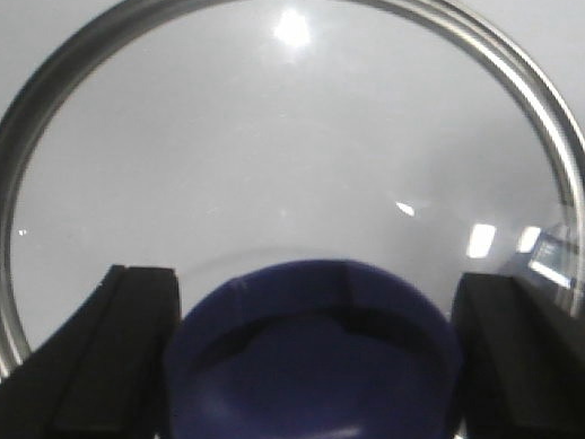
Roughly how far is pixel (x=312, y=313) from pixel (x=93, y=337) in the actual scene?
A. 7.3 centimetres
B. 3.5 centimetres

B

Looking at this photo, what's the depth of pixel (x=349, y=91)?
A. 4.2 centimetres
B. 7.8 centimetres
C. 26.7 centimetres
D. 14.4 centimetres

C

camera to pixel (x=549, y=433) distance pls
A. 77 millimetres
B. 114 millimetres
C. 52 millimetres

A

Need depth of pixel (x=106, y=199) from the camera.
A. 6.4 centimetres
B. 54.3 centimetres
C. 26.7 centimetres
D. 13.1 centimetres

C

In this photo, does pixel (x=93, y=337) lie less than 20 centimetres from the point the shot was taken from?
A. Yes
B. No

A

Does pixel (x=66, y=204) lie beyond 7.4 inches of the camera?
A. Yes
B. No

A

